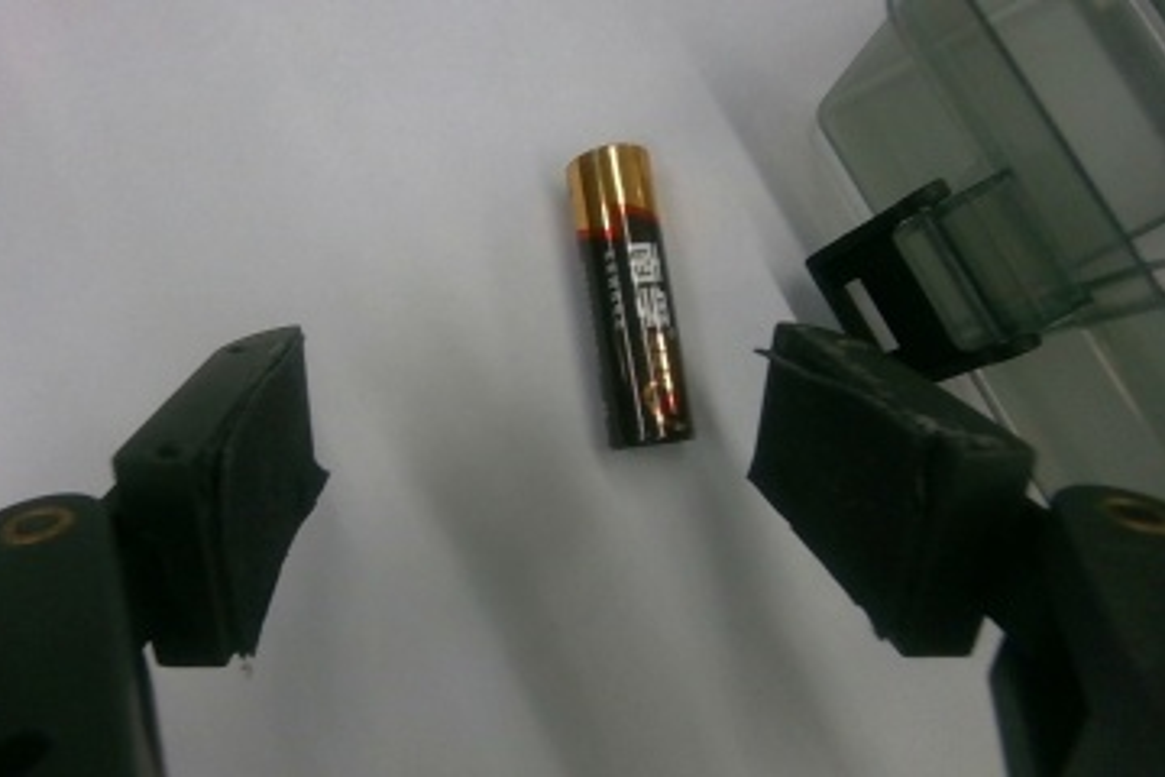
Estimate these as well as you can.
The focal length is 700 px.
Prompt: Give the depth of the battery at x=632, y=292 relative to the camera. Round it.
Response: Somewhere near 4 inches.

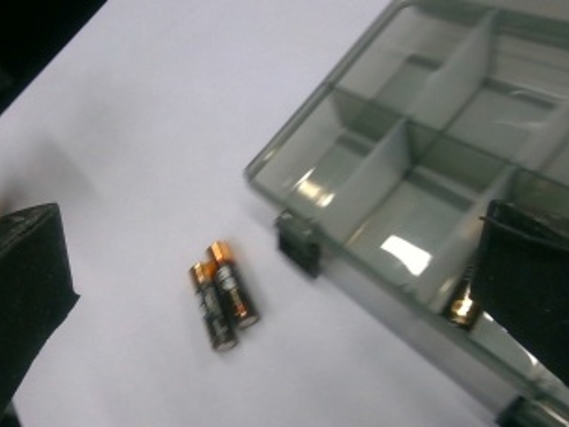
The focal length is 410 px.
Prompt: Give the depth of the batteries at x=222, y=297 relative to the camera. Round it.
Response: Somewhere near 9 inches.

